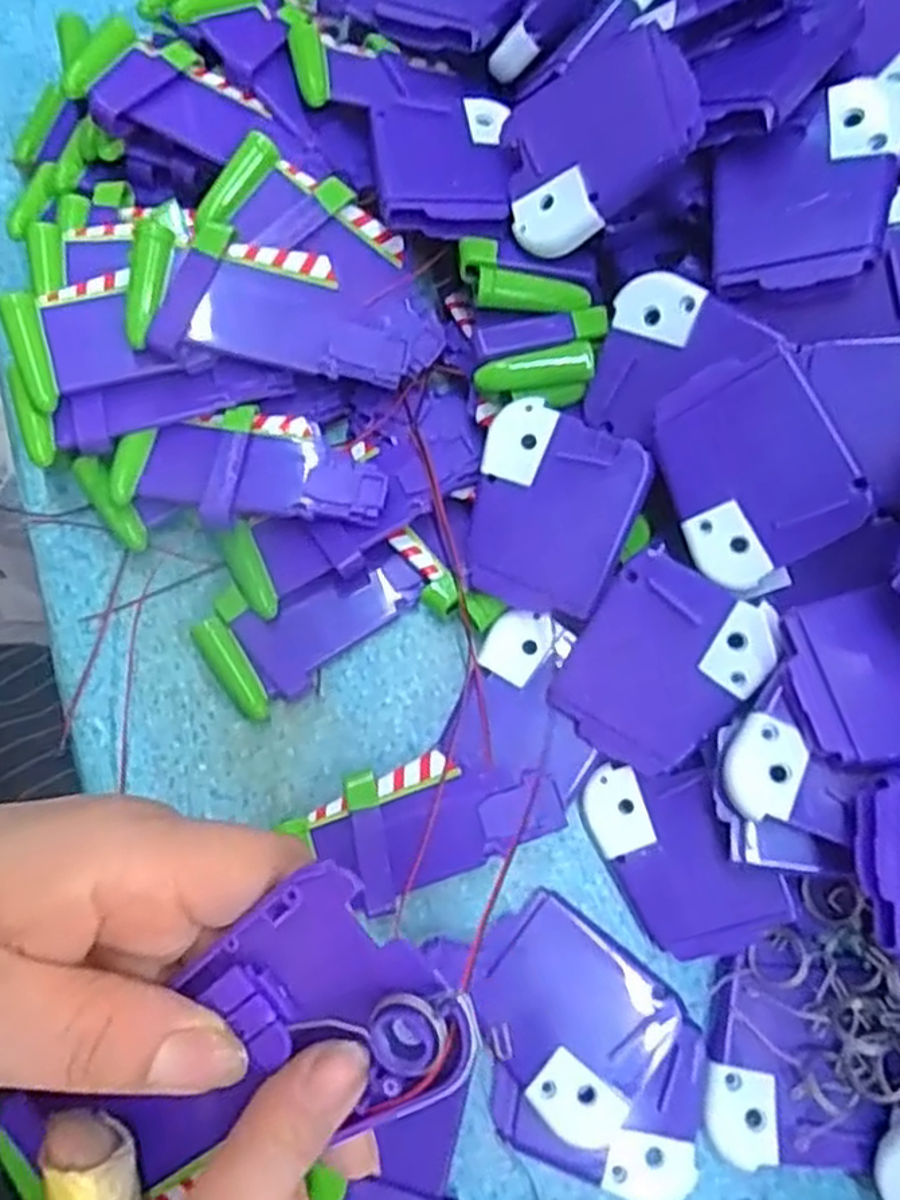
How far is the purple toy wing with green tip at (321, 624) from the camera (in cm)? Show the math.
Edge pixels: (219, 686), (388, 548)
Physical span ≈ 7.4 cm
Span in pixels = sqrt((388 - 219)^2 + (686 - 548)^2) = 218 px
Focal length ≈ 870 px
Depth = focal length * physical span / span in pixels = 870 * 7.4 / 218 = 29.5 cm
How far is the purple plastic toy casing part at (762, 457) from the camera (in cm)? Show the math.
Edge pixels: (695, 376), (799, 561)
Physical span ≈ 6.2 cm
Span in pixels = sqrt((799 - 695)^2 + (561 - 376)^2) = 212 px
Depth = focal length * physical span / span in pixels = 870 * 6.2 / 212 = 25.4 cm
